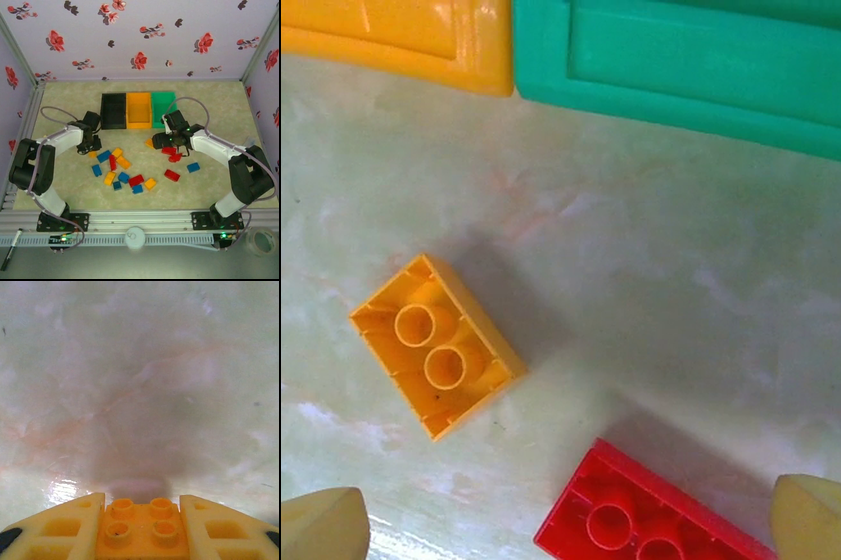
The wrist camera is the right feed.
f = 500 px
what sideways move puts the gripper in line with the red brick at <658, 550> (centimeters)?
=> It comes to 2.6cm right.
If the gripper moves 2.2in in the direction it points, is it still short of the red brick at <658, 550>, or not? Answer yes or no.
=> No
